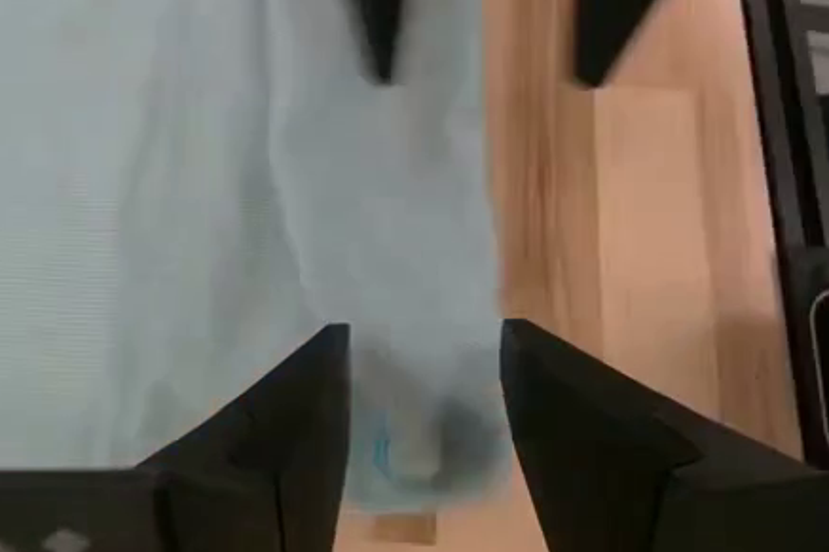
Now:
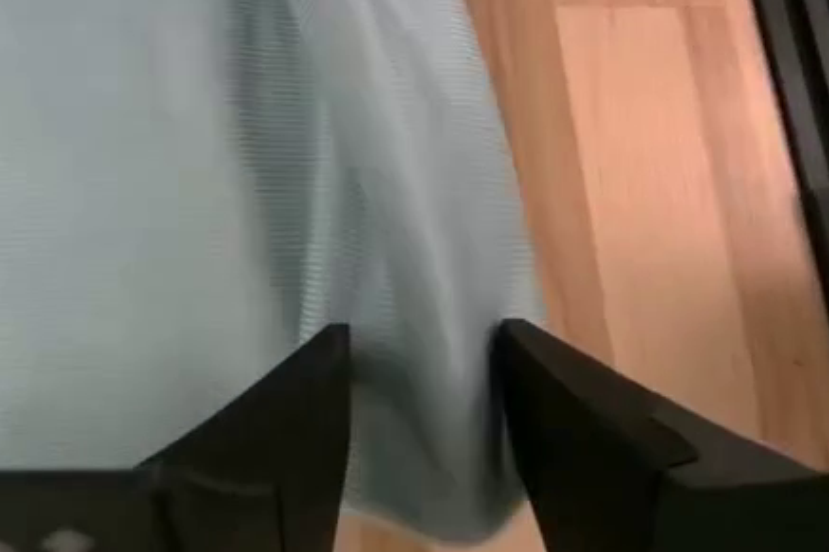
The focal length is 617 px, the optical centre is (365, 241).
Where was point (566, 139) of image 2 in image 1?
[588, 187]
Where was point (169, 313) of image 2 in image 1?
[283, 273]
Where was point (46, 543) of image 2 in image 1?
on the gripper
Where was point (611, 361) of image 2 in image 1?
[608, 361]
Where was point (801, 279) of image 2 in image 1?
[770, 317]
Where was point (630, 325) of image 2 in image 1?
[623, 331]
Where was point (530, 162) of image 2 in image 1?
[558, 200]
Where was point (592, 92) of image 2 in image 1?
[613, 154]
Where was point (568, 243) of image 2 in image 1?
[580, 263]
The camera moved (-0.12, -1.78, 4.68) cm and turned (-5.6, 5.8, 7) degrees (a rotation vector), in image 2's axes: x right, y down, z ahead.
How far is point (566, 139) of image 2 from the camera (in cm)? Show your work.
Match in image 1: (588, 187)
Lens distortion: small
With the camera's turn undone = (588, 187) rotated by (5.6, -5.8, -7) degrees = (511, 105)
Shift in x = 511 - 566 = -55 px
Pixels from centre = 511 - 365 = 146 px
Depth = (focal length * move right - pixels from centre * move ahead) / shift = (617 * (-0.12) - 146 * 4.68) / (-55) = (-74.04 - 683.28) / (-55) = -757.32 / (-55) = 13.8 cm
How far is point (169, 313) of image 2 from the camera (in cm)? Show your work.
Match in image 1: (283, 273)
Lens distortion: small
With the camera's turn undone = (283, 273) rotated by (5.6, -5.8, -7) degrees = (220, 227)
Shift in y = 227 - 313 = -86 px
Pixels from centre = 227 - 241 = -14 px
Depth = (focal length * move down - pixels from centre * move ahead) / shift = (617 * (-1.78) - (-14) * 4.68) / (-86) = (-1098.26 - (-65.52)) / (-86) = -1032.74 / (-86) = 12.0 cm
